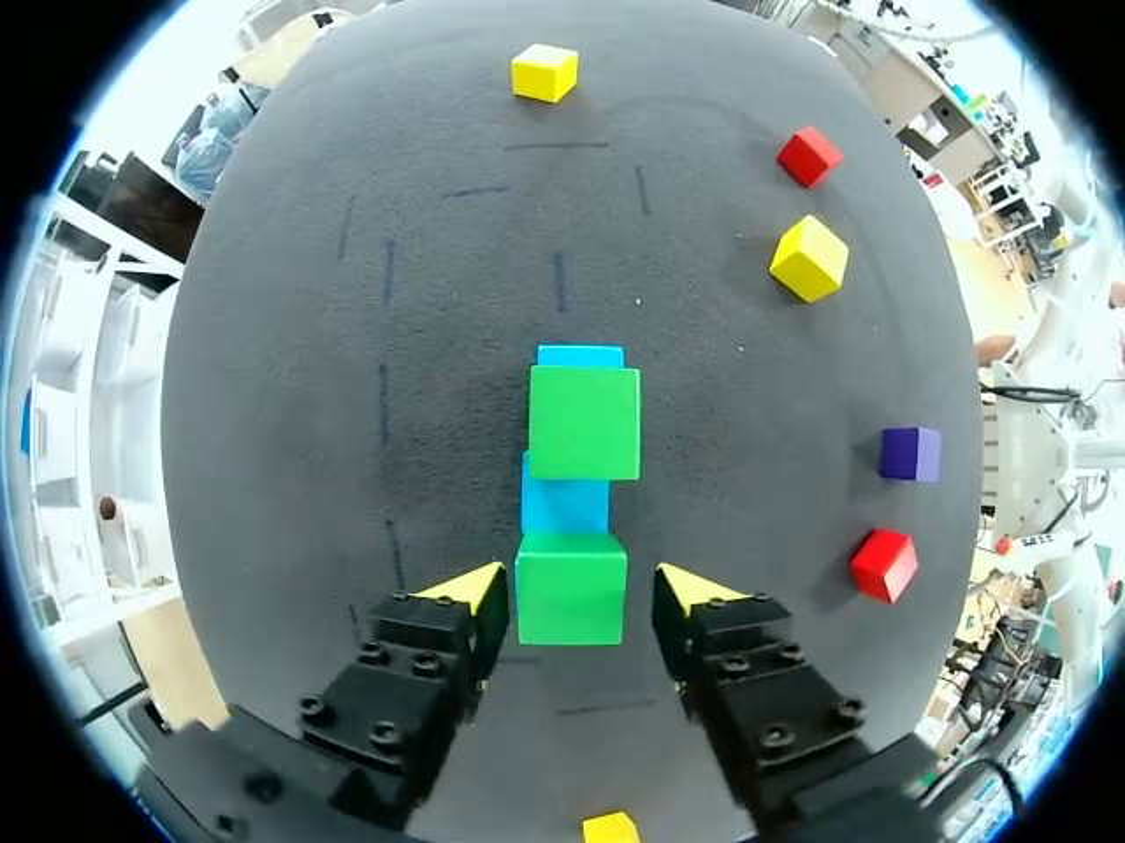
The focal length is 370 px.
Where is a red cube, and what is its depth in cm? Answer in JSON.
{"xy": [811, 157], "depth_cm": 15.0}
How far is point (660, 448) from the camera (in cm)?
15.9
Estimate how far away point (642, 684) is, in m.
0.153
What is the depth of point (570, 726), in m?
0.149
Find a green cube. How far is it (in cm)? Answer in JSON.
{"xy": [584, 417], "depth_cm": 9.8}
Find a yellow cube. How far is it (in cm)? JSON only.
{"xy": [811, 262], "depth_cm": 14.1}
